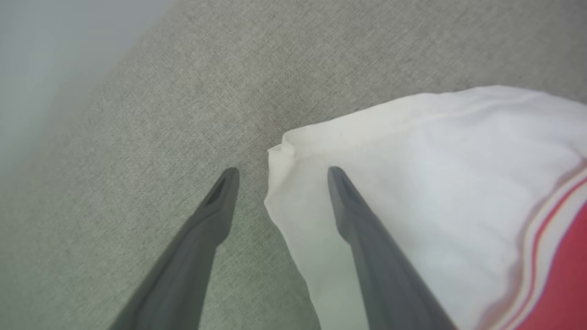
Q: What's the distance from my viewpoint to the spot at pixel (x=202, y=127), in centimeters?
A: About 13.6 centimeters.
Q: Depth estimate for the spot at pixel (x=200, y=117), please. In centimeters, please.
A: I'd say 13.7 centimeters.
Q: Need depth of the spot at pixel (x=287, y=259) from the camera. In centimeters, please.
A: Close to 11.6 centimeters.
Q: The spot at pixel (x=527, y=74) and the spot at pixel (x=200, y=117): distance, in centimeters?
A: Close to 18.3 centimeters.
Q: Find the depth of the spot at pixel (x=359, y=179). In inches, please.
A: Somewhere near 4.5 inches.
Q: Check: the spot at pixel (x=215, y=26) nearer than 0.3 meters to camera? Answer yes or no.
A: Yes.
